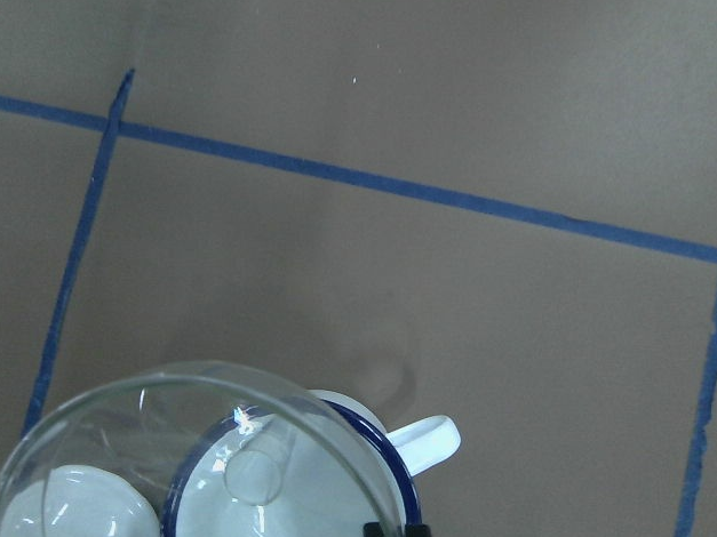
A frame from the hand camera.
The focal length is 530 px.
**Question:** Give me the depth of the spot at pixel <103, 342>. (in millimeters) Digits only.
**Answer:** 334

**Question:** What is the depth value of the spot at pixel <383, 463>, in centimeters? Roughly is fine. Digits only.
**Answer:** 22

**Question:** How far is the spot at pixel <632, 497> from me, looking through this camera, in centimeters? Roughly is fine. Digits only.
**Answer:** 31

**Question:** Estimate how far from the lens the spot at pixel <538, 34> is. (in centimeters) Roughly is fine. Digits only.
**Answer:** 34

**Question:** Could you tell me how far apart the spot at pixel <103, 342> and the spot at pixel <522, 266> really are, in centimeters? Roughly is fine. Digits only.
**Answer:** 27

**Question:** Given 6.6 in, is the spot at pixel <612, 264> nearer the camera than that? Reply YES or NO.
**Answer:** NO

